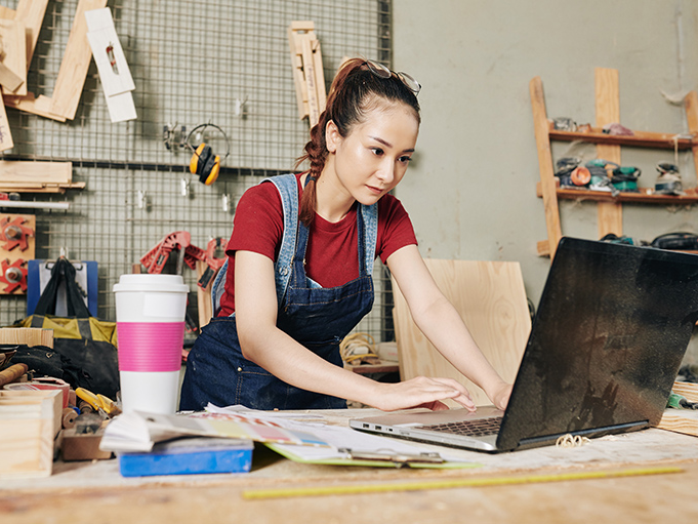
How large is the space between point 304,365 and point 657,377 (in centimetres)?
61

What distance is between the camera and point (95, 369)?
2521 mm

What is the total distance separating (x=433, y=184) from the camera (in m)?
3.39

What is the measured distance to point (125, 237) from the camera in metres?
3.06

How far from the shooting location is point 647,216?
3.70 meters

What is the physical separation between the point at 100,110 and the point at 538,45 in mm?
2526

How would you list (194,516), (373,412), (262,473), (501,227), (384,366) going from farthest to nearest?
(501,227)
(384,366)
(373,412)
(262,473)
(194,516)

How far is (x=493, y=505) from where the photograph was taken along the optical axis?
58 cm

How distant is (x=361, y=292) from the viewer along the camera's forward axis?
165 cm

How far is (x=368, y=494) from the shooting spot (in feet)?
1.97

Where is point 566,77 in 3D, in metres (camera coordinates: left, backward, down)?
(-1.33, -3.66, -1.13)

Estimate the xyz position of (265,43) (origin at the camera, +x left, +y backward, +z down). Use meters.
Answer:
(0.45, -3.28, -1.18)

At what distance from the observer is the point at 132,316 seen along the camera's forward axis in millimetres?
747

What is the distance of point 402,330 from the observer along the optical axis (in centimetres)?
269

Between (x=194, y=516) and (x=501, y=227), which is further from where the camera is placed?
(x=501, y=227)

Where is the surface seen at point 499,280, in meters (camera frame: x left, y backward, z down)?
(-0.75, -2.98, 0.09)

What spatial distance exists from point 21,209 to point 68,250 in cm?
28

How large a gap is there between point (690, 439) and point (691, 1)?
3831 millimetres

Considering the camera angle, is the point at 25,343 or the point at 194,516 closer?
the point at 194,516

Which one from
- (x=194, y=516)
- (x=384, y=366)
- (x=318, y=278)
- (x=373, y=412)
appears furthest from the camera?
(x=384, y=366)

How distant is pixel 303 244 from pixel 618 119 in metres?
2.96

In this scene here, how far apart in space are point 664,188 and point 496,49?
127 cm
